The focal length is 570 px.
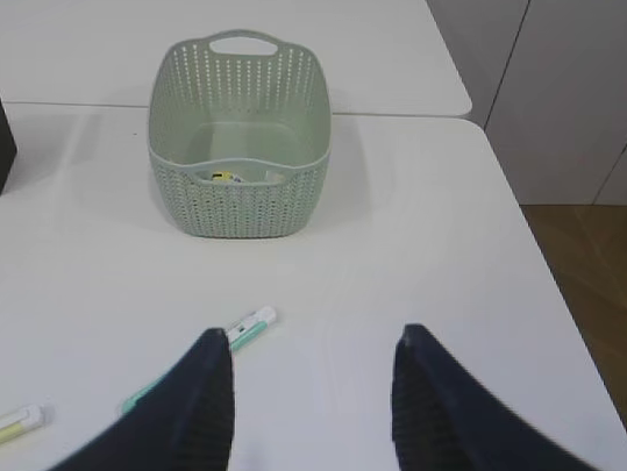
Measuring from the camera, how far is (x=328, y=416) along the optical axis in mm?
395

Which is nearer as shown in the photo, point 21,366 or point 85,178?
point 21,366

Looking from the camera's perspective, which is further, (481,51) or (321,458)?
(481,51)

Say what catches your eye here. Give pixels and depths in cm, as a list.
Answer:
- waste paper (226, 177): 43.6 cm

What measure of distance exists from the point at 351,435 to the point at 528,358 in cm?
15.3

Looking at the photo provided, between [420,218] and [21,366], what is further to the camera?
[420,218]

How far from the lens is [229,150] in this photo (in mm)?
598

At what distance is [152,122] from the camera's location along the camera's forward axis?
0.49m

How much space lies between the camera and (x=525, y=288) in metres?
0.49

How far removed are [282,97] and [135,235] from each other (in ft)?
0.72

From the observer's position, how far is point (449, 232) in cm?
53.2

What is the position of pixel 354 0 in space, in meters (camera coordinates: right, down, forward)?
(0.063, -0.363, 0.877)

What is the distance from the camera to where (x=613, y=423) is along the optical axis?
40.7 centimetres

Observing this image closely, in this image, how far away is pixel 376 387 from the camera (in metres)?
0.41

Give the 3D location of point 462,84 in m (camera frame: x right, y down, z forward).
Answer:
(0.189, -0.192, 0.723)

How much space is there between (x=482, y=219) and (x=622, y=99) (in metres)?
1.08

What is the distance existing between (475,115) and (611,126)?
1.185ft

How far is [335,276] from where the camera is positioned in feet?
1.59
